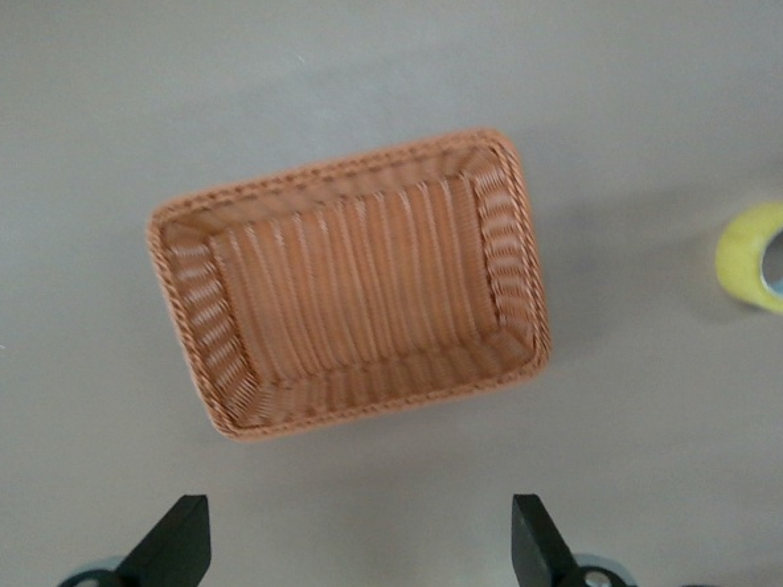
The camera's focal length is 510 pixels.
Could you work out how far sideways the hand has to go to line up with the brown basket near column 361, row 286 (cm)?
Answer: left by 2.4 centimetres
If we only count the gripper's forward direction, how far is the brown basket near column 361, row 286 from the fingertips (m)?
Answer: approx. 0.373 metres
